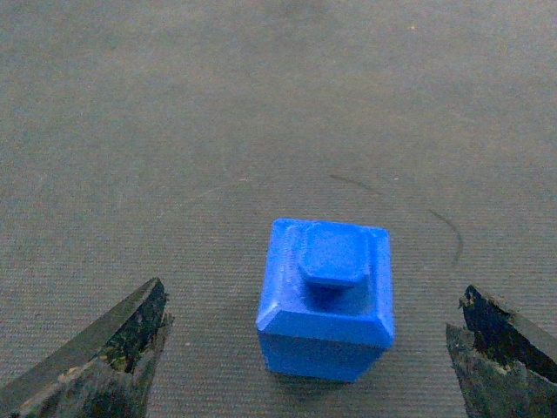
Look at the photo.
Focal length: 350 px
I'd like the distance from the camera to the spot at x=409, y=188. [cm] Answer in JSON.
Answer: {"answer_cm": 24.8}
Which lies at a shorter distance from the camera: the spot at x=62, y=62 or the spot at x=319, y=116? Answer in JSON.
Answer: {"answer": "spot at x=319, y=116"}
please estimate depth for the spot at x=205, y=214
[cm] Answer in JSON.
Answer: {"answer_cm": 23.0}
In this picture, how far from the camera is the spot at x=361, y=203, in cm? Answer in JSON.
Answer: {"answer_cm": 23.9}
